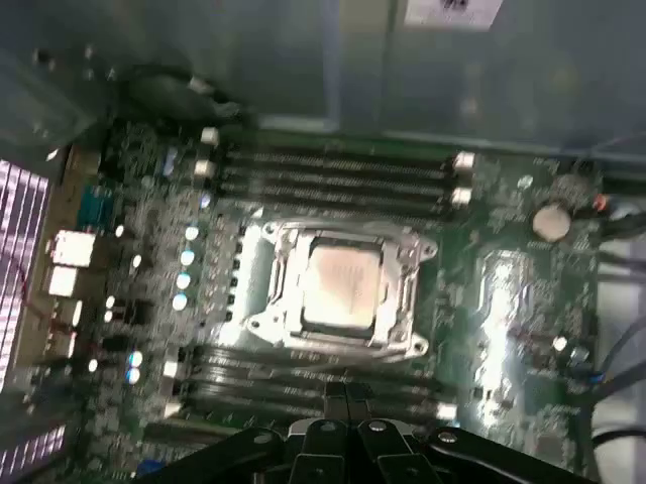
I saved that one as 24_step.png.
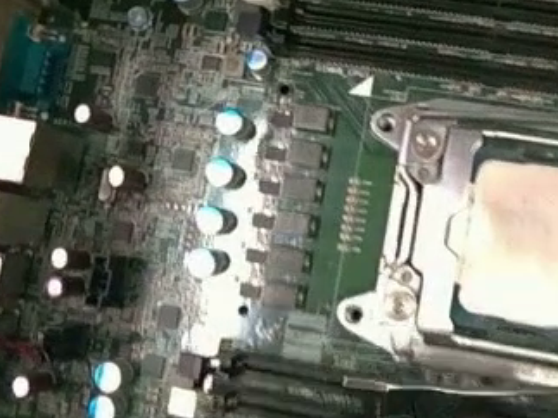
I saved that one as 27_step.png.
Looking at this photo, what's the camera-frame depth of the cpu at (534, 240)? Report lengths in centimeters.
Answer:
around 18.3 cm
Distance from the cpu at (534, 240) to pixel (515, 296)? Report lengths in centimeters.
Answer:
around 1.6 cm
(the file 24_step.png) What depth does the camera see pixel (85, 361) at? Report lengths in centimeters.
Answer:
around 24.2 cm
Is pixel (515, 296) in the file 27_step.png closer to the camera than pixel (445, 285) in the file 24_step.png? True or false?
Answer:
true
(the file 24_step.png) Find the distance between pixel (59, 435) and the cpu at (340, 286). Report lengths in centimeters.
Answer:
around 18.8 cm
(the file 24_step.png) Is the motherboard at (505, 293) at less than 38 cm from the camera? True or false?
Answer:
true
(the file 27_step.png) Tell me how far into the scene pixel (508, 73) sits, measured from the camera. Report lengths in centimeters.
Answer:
around 19.3 cm
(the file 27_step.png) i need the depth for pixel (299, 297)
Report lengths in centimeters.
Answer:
around 20.2 cm
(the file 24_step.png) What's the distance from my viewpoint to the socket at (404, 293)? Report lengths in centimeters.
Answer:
around 23.6 cm
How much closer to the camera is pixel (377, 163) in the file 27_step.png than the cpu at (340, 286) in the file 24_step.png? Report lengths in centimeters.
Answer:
3.6 cm
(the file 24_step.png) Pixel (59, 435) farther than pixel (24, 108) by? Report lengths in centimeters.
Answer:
around 6.0 cm
